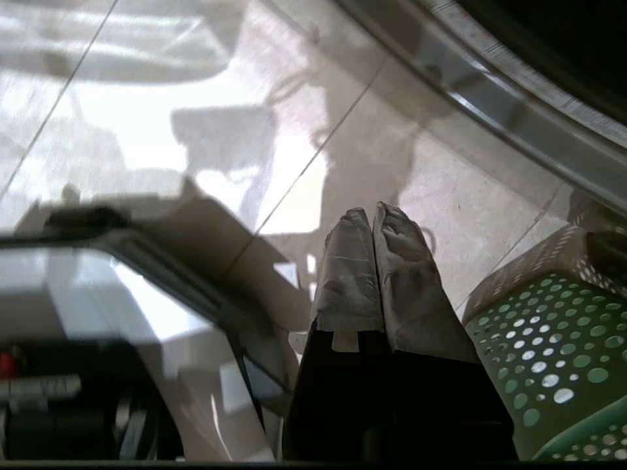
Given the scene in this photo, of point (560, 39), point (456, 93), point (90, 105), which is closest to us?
point (560, 39)

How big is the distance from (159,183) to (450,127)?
44.2 centimetres

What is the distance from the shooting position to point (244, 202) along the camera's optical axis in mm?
650

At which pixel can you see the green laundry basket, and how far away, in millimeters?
(570, 352), 453 millimeters

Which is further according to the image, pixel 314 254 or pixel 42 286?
pixel 314 254

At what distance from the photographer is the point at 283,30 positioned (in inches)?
22.93

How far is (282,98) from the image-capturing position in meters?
0.606

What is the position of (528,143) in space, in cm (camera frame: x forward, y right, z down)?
(31.5, 16.6, -7.1)

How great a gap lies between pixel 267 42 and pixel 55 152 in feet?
1.158

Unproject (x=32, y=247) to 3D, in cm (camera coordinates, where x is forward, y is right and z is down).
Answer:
(41.1, -26.7, 1.2)

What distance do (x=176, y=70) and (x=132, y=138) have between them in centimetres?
11.9

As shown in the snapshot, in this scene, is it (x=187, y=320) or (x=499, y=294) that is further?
(x=499, y=294)

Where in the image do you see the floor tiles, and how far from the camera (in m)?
(191, 130), 0.623 m

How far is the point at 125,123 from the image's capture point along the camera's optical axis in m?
0.625

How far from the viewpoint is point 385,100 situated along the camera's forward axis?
599 millimetres

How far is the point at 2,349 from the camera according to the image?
1.441ft

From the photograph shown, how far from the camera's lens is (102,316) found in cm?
42.5

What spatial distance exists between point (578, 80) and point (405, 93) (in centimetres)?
37.5

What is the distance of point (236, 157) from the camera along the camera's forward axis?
2.067 feet
